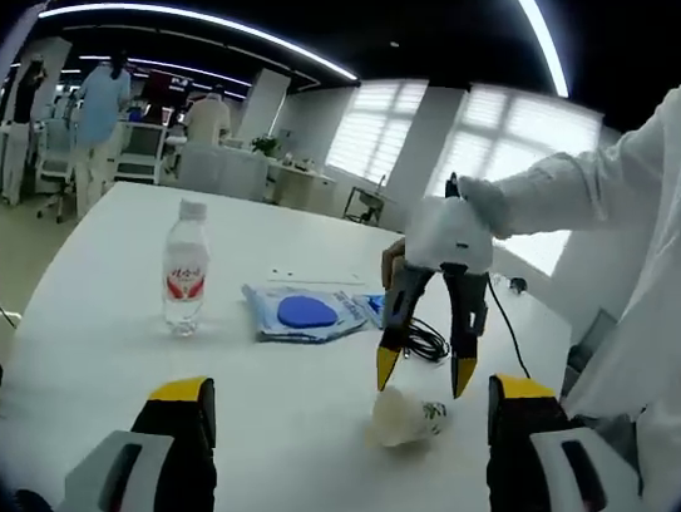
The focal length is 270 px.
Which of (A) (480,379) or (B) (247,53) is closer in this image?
(A) (480,379)

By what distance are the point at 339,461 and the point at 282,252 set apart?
532 mm

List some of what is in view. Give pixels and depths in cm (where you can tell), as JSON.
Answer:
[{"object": "white desk", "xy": [95, 343]}, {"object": "flat plastic packet", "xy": [307, 310], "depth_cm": 44.5}, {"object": "clear water bottle", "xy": [187, 269]}, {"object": "paper cup", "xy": [406, 418], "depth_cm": 23.2}]

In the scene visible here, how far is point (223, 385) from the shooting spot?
253 millimetres

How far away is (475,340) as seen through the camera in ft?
0.734

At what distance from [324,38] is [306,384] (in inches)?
187.43

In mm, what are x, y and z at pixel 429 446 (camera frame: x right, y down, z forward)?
(110, 240, 257)

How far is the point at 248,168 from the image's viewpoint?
1.181 m

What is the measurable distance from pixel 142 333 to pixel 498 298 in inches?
52.04

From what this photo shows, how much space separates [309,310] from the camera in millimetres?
447

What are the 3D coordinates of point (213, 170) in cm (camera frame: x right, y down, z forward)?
(-57.7, -39.2, 106.2)

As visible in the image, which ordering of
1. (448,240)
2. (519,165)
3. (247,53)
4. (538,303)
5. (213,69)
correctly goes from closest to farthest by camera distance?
(448,240)
(538,303)
(519,165)
(247,53)
(213,69)

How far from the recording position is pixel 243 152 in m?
1.148

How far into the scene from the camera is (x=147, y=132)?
169.4 cm

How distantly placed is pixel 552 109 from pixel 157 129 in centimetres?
385.7

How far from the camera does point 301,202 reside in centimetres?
366.2

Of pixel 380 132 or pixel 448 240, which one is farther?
pixel 380 132

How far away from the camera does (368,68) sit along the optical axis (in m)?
3.983
